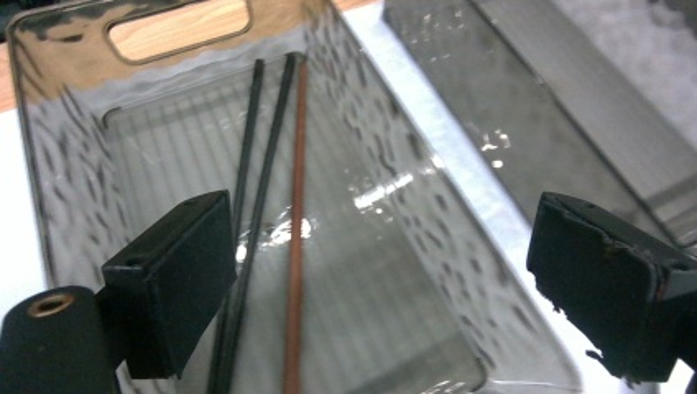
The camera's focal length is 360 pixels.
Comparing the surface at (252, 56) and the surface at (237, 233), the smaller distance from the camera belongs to the surface at (237, 233).
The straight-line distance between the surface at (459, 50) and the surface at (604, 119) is 0.131 m.
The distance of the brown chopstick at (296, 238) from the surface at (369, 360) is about 0.078 m.
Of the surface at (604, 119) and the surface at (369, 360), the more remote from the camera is the surface at (604, 119).
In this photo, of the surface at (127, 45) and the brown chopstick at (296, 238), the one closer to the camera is the brown chopstick at (296, 238).
